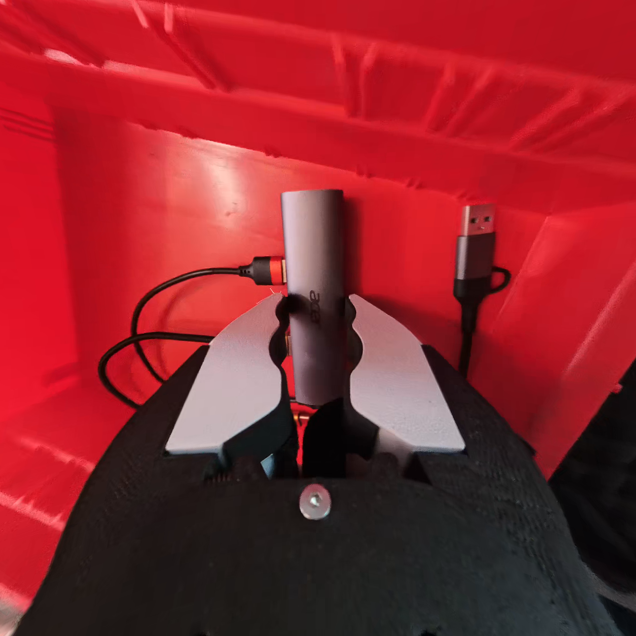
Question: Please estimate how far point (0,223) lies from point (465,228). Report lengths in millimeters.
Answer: 236 mm

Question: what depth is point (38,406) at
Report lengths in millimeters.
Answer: 174 mm

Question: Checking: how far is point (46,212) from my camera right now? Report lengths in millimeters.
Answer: 159 mm

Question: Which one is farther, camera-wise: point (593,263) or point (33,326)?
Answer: Point (33,326)

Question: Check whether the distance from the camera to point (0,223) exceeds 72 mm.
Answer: Yes

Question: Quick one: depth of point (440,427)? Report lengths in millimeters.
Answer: 66 mm

